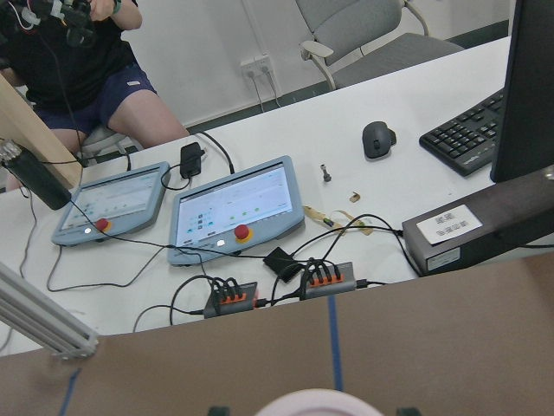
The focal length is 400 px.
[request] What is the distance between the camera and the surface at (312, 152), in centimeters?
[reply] 94.6 centimeters.
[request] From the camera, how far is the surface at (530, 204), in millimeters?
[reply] 592 millimeters.
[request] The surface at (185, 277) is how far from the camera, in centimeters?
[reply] 81.1 centimeters.
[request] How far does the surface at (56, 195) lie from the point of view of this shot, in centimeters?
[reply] 113.2 centimeters.
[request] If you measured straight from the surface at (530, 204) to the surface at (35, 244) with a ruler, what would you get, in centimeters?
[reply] 113.2 centimeters.
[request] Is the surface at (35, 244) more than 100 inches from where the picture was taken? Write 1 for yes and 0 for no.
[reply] 0
